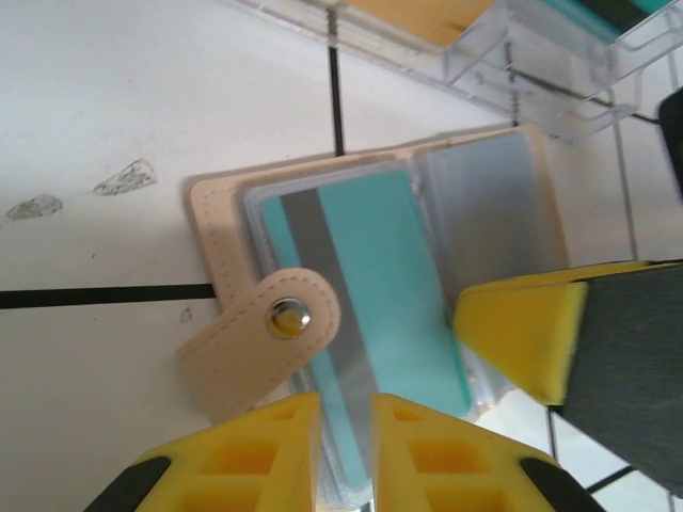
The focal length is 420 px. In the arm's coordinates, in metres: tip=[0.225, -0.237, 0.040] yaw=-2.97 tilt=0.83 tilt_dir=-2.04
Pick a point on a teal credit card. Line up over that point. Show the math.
Teal credit card: pixel (374, 267)
Going straight down, the gripper lands at: (291, 396)
Gap right in the image ≈ 0.026 m
Gap up in the image ≈ 0.038 m
Image right, in the arm's axes = (cos(yaw), sin(yaw)) = (cos(-2.97), sin(-2.97)) = (-0.985, -0.171)
Image up, in the arm's axes = (-sin(yaw), cos(yaw)) = (0.171, -0.985)
Move = gap right × image right + gap up × image up = 0.026 × (-0.985, -0.171) + 0.038 × (0.171, -0.985) = (-0.019, -0.042) m
Goal = tip + move = (0.225, -0.237) + (-0.019, -0.042) = (0.206, -0.279) m
Length of the move = √((-0.019)² + (-0.042)²) = 0.046 m
Lined up already (within 0.02 m)? 0.046 ≥ 0.02, so no
